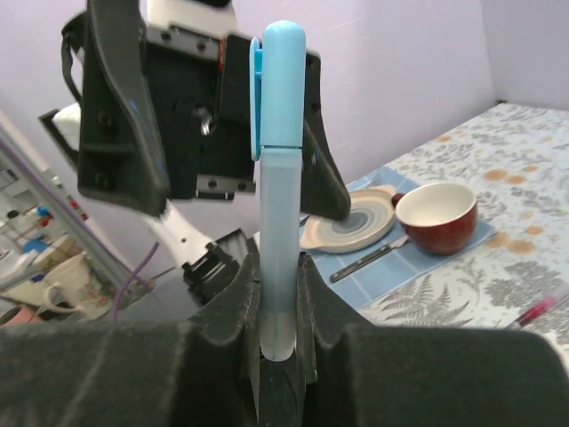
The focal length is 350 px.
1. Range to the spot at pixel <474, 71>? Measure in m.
Looks like 0.853 m.
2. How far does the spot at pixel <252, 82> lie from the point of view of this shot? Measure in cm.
The spot at pixel <252, 82> sits about 11.5 cm away.
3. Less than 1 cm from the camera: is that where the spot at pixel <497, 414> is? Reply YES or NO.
NO.
